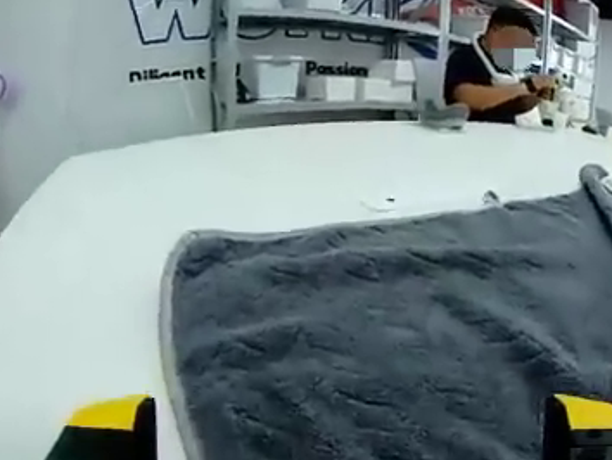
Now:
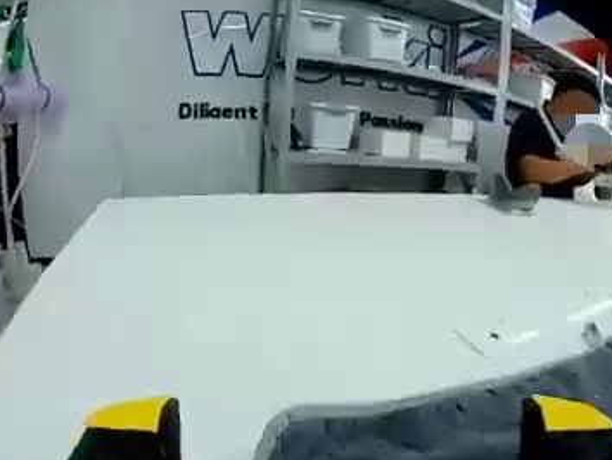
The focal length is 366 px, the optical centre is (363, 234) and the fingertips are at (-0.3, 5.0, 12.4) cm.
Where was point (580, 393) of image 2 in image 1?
[462, 232]
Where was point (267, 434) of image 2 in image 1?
[177, 246]
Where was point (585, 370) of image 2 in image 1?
[472, 220]
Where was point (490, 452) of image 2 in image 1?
[361, 256]
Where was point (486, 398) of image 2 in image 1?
[368, 232]
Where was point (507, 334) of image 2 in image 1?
[404, 199]
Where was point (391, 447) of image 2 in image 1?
[278, 256]
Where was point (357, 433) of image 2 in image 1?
[252, 251]
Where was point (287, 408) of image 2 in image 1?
[193, 230]
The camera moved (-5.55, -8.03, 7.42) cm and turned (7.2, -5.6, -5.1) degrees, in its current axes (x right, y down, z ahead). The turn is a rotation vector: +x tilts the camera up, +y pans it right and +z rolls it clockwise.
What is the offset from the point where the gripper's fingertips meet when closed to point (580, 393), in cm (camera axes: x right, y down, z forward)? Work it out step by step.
In image 1: (462, 232)
Lens distortion: too large to triangulate
Estimated depth ≈ 23.9 cm
Right of the camera ≈ 17.7 cm
Down from the camera ≈ 13.0 cm
Offset = (right, down, depth) − fingertips = (17.7, 13.0, 23.9) − (-0.3, 5.0, 12.4) = (18.0, 8.0, 11.5) cm
Would closing now pinch that exact spot? no
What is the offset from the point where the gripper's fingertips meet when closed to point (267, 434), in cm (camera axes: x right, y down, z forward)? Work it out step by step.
In image 1: (177, 246)
Lens distortion: too large to triangulate
Estimated depth ≈ 16.4 cm
Right of the camera ≈ -5.0 cm
Down from the camera ≈ 10.4 cm
Offset = (right, down, depth) − fingertips = (-5.0, 10.4, 16.4) − (-0.3, 5.0, 12.4) = (-4.7, 5.4, 4.0) cm
Would closing now pinch that exact spot? no
